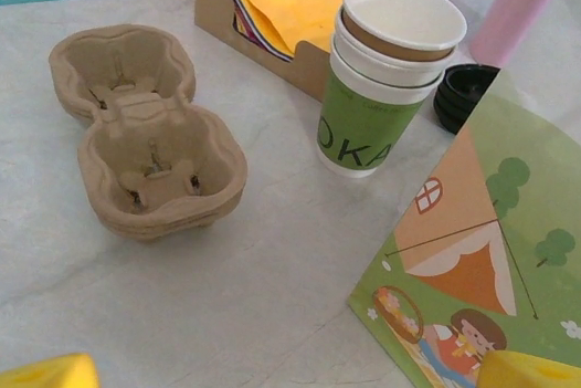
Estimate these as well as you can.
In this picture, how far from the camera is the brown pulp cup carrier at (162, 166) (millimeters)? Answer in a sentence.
Relative to the camera, the brown pulp cup carrier at (162, 166) sits at a depth of 342 millimeters.

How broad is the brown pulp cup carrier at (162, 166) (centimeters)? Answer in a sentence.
For the brown pulp cup carrier at (162, 166), the width is 9.4 centimeters.

